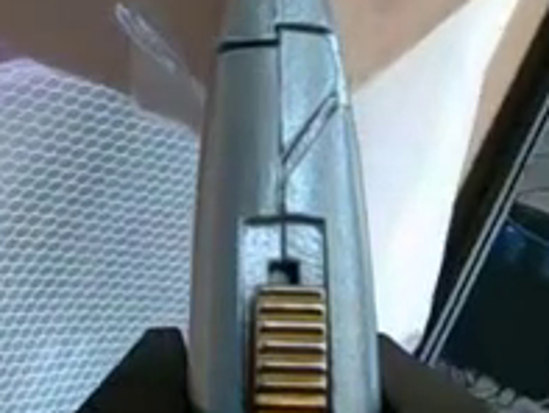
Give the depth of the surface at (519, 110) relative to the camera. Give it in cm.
49.4 centimetres
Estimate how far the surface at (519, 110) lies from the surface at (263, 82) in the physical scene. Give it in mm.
424 millimetres
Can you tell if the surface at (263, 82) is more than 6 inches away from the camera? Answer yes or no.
No
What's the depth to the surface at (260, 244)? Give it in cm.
8.5 centimetres
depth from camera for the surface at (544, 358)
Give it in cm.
244.7 centimetres
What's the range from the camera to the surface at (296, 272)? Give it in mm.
84 millimetres
